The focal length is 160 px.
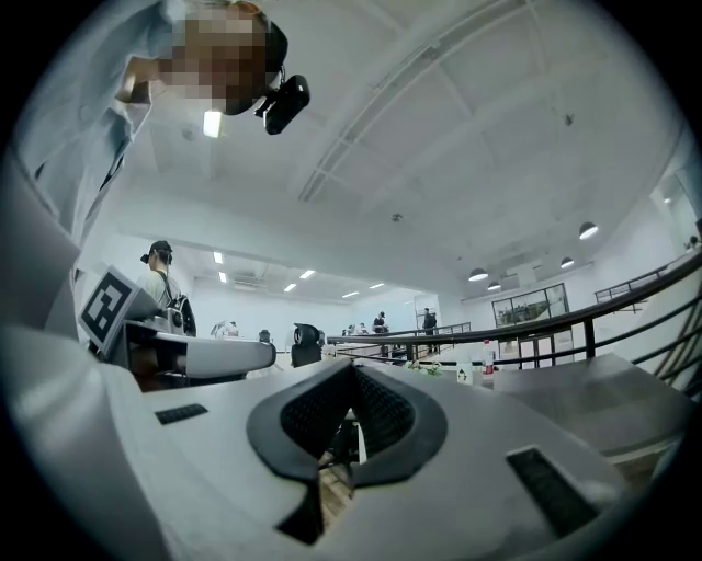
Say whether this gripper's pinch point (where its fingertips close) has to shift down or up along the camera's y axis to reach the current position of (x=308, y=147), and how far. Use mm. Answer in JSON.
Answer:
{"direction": "up", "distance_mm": 1851}

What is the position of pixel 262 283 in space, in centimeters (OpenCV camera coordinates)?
(-351.5, 27.7, 605.8)

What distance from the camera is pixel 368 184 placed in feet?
9.07

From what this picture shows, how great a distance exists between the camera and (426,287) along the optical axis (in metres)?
4.37

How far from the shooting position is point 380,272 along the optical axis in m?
3.54

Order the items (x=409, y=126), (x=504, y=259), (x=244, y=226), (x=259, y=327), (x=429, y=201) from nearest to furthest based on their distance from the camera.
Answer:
(x=409, y=126) → (x=244, y=226) → (x=429, y=201) → (x=504, y=259) → (x=259, y=327)

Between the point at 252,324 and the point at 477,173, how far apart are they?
319.44 inches

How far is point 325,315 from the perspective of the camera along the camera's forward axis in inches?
253.79

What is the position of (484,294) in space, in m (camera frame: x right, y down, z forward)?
(5.126, 0.700, 5.421)

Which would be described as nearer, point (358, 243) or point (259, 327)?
point (358, 243)

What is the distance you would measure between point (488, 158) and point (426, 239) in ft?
8.22

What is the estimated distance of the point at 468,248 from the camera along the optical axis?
4.22m

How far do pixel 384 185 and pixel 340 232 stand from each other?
1209 millimetres

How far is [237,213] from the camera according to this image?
2.17 m

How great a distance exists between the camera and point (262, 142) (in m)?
1.74

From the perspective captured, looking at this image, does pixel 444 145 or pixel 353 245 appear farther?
pixel 353 245

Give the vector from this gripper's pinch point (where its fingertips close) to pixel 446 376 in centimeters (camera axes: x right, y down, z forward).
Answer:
(63.2, 60.9, 80.2)

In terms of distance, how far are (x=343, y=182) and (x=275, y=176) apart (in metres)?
1.17

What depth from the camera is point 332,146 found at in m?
1.87

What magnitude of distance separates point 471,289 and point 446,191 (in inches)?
172.18

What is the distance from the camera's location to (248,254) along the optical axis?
219.7 centimetres

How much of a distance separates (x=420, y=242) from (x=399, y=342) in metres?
3.56

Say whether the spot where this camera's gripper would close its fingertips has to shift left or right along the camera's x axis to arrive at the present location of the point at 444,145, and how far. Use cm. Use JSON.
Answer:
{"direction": "right", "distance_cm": 142.6}

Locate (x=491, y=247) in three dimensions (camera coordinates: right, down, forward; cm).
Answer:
(421.1, -87.9, 408.8)

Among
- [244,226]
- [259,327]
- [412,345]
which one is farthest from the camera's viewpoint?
[259,327]

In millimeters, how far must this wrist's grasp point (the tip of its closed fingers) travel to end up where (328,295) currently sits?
6230
